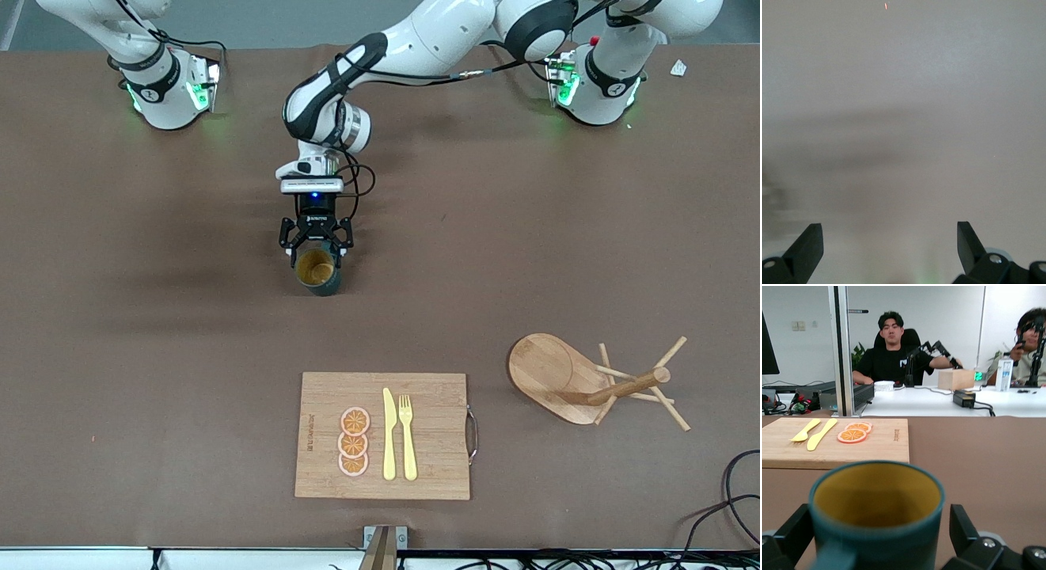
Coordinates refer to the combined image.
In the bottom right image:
Operator: Estimate the distance from the camera to the cup near [877, 513]. No need to be exact.
Robot: 7 inches.
